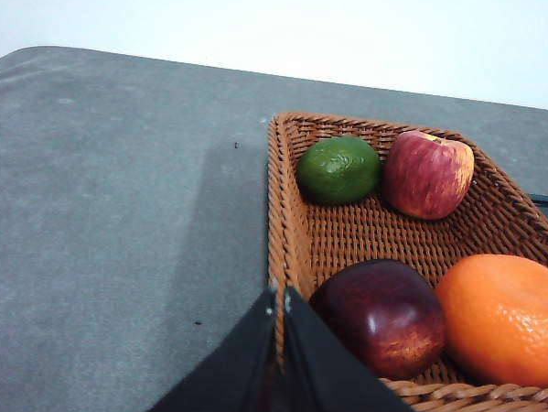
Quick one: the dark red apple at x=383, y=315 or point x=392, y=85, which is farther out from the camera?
Point x=392, y=85 is more distant.
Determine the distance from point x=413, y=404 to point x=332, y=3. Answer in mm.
Straight line: 625 mm.
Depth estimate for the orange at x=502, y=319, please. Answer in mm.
Estimated at 204 mm.
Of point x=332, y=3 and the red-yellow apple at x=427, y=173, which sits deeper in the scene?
Point x=332, y=3 is further away.
